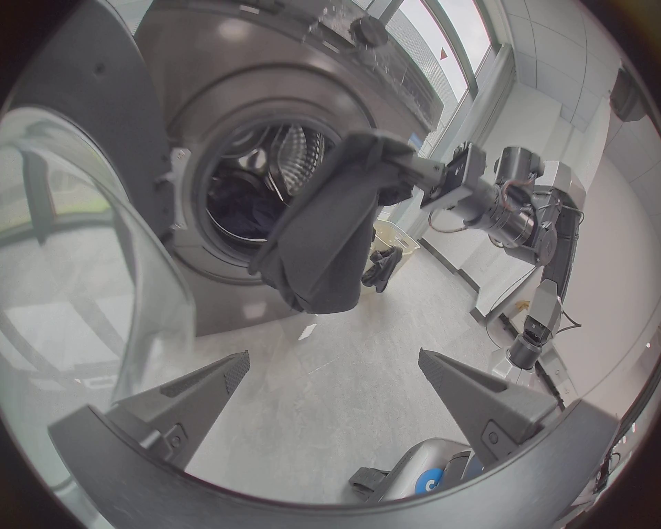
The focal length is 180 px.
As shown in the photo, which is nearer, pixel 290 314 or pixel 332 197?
pixel 332 197

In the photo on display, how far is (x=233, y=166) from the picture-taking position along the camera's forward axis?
443mm

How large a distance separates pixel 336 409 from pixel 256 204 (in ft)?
2.172

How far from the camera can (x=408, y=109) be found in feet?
0.892

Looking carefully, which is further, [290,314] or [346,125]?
[290,314]

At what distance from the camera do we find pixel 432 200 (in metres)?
0.183

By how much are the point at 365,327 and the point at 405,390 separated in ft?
1.079

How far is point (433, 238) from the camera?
2268 mm

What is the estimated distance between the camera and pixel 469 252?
1937mm

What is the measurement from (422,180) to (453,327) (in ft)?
4.585

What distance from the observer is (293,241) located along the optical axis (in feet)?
0.681

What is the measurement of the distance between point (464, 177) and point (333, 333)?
0.678 m

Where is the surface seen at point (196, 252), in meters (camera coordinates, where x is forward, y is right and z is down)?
(0.289, -0.251, -0.020)

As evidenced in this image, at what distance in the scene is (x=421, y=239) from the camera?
239.1cm

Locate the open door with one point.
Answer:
(83,254)

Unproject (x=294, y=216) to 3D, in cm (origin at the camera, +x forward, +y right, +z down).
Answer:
(20.3, -4.2, -5.5)

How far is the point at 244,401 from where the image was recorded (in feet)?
1.276
